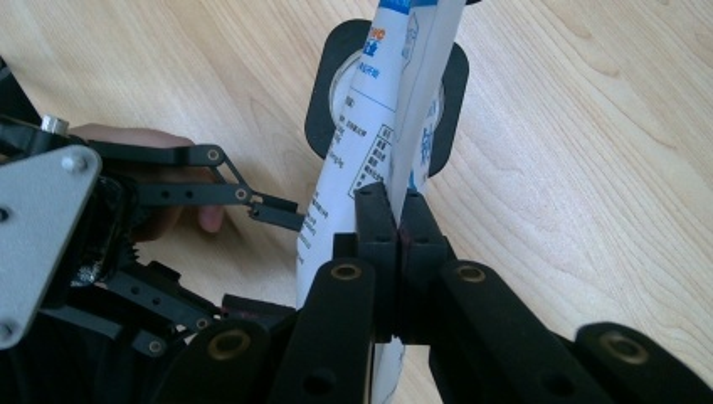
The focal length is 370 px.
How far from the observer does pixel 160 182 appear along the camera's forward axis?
0.169 m

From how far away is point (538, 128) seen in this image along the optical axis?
257mm

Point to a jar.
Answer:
(325, 93)

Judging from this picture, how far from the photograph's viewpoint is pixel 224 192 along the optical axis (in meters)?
0.170

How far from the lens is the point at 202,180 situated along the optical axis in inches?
7.04

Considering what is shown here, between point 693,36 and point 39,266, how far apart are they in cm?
38.4

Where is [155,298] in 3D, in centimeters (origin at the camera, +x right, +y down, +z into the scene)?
(-9.2, 4.5, 16.7)

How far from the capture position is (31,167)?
0.333ft

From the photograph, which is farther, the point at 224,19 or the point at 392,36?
the point at 224,19

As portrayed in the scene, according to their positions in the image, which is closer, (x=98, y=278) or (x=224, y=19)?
(x=98, y=278)

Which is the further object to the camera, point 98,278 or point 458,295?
point 98,278

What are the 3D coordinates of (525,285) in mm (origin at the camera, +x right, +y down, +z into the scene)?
(118, 58, 253)

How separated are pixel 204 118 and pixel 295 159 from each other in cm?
7.4

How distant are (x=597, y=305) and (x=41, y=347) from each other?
407 millimetres

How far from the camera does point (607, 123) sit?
0.255m

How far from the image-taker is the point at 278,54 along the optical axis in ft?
0.875

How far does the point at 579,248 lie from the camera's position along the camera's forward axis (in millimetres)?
253

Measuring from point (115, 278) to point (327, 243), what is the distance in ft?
0.331
